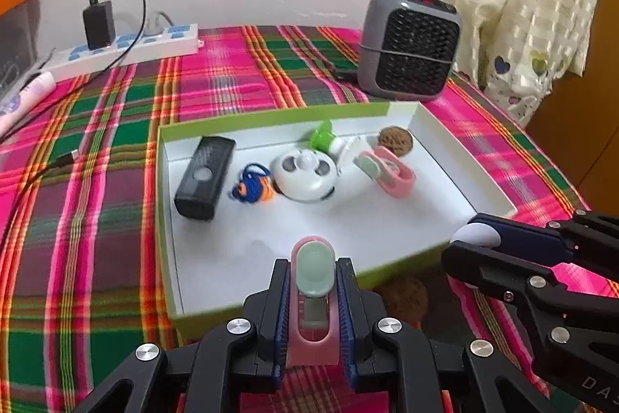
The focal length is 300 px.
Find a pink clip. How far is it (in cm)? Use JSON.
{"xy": [397, 177], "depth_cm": 22.2}
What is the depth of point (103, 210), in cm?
18.2
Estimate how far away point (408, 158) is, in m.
0.269
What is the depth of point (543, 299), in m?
0.079
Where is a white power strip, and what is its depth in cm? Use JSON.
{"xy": [177, 40], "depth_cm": 34.6}
